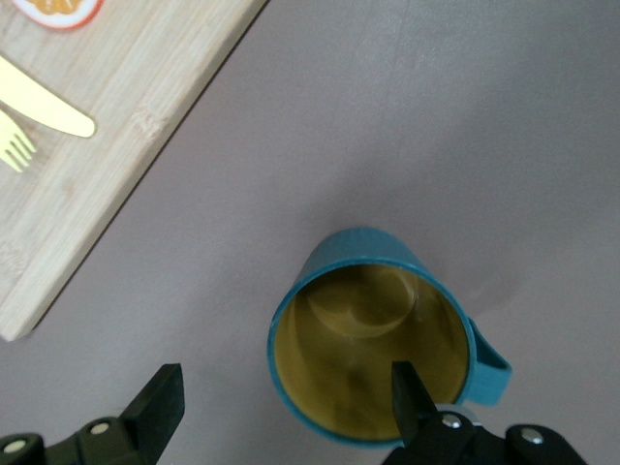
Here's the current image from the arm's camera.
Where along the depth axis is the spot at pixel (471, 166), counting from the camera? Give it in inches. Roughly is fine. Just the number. 9
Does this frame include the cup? yes
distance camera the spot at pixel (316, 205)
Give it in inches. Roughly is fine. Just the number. 9
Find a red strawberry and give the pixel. no red strawberry visible
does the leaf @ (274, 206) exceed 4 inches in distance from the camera leaf not found
